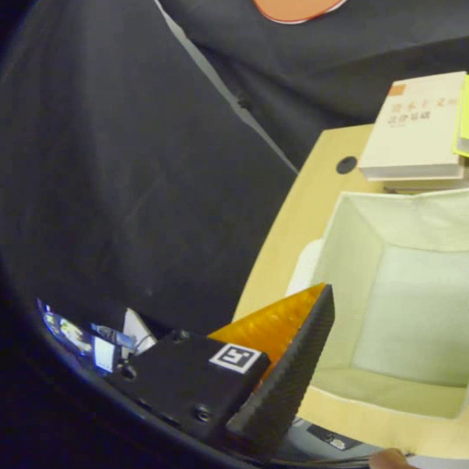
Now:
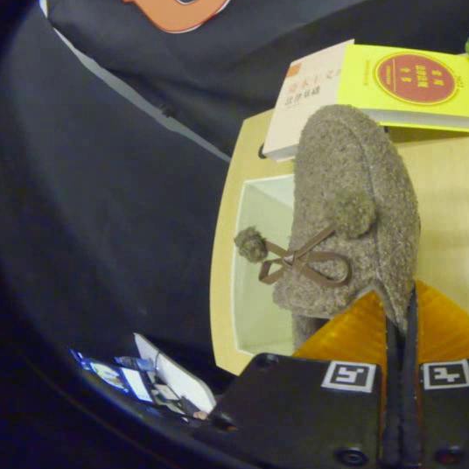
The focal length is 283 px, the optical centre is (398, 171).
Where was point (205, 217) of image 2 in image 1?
[250, 219]
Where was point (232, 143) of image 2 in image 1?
[303, 151]
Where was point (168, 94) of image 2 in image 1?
[247, 85]
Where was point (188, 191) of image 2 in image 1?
[241, 188]
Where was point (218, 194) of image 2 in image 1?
[271, 200]
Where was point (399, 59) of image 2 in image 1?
out of view
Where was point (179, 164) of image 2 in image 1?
[239, 160]
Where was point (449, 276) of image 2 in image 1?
out of view
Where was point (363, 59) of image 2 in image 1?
out of view
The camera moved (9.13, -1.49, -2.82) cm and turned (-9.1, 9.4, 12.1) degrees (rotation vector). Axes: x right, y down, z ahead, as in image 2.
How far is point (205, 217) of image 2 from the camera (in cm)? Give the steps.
Same point in image 1: (250, 219)
Lens distortion: too large to triangulate
Estimated depth: about 84.1 cm
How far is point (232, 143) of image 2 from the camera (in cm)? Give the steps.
Same point in image 1: (303, 151)
Lens distortion: too large to triangulate
Estimated depth: about 91.8 cm
